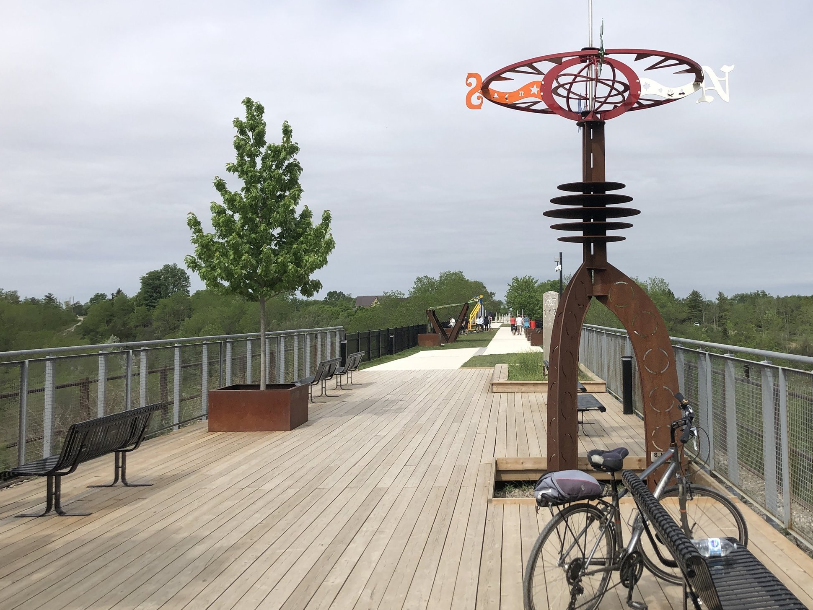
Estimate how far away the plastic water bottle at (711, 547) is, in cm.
315.8
